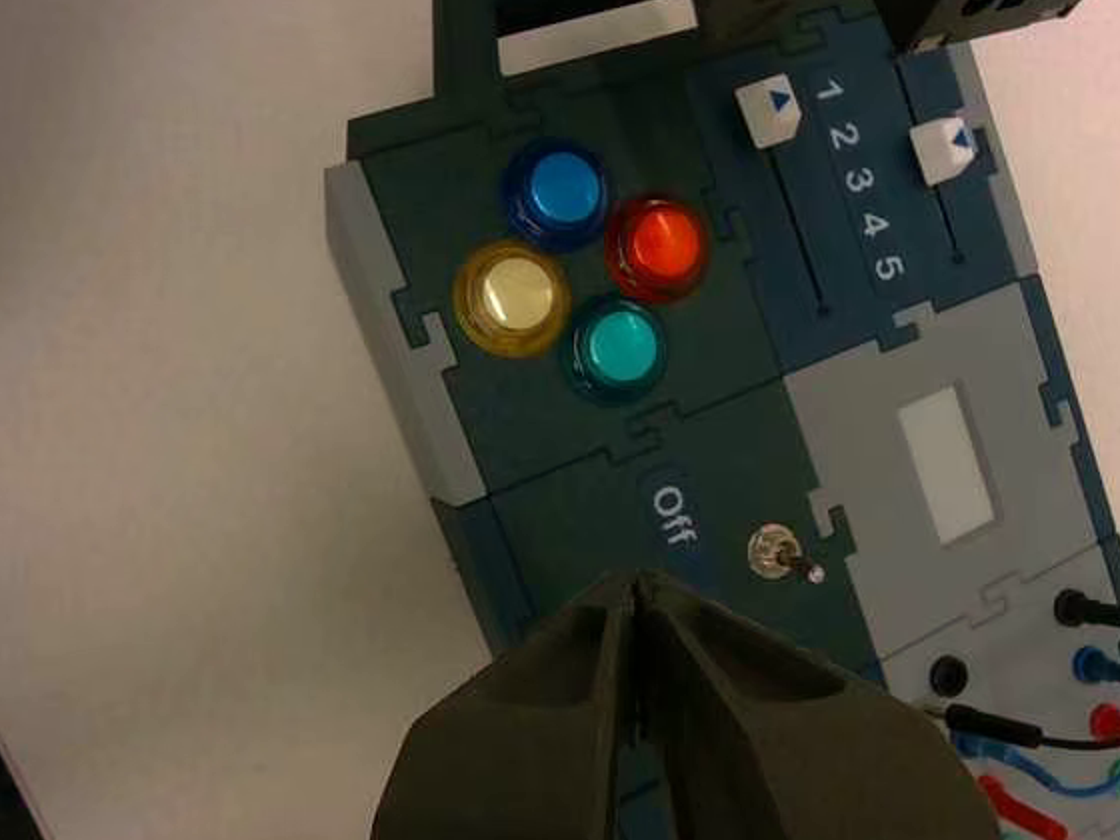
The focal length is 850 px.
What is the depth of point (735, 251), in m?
0.26
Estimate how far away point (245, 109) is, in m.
0.31
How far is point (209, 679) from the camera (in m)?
0.30
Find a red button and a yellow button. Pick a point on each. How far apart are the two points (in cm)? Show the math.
Red button: pixel (655, 237), depth ≈ 24.6 cm
Yellow button: pixel (509, 287), depth ≈ 23.5 cm
Gap in the image plane ≈ 4.5 cm
Depth gap = 24.6 - 23.5 = 1.1 cm
Distance = sqrt(gap in the image plane^2 + depth gap^2) = sqrt(4.5^2 + 1.1^2) = 4.6 cm
